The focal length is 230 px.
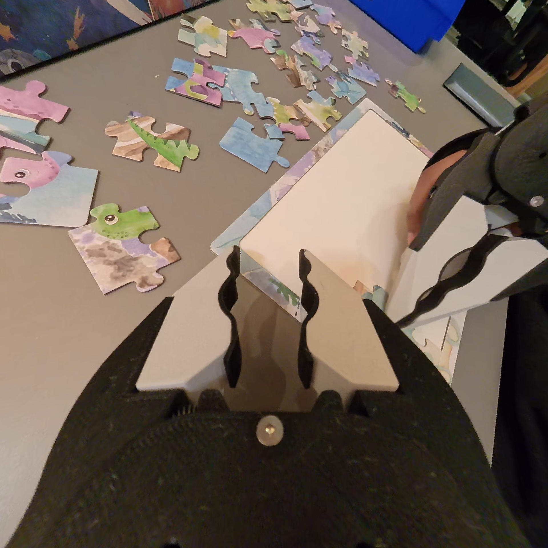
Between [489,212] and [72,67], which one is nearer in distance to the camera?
[489,212]

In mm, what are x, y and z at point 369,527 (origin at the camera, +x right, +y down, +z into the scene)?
(16, 42, 38)

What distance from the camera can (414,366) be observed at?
0.068 metres

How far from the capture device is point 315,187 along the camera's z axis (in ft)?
0.707

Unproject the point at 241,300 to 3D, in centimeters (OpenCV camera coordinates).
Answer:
(-2.3, 1.8, 15.7)

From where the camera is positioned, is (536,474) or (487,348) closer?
(536,474)

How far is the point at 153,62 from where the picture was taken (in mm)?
206

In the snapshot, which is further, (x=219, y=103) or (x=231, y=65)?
(x=231, y=65)

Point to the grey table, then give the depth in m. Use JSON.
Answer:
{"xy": [192, 183], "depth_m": 0.177}

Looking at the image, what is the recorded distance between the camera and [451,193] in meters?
0.139

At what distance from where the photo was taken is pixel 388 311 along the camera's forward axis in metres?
0.173

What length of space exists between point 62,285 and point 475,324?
1.067 feet

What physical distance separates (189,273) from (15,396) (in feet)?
0.321

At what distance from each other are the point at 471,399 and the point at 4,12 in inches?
16.81

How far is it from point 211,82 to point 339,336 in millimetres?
259

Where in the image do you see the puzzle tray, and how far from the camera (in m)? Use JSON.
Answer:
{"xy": [341, 189], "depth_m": 0.225}

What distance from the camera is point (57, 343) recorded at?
0.390ft

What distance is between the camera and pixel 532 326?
0.220 m

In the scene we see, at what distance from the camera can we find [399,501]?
1.61 inches
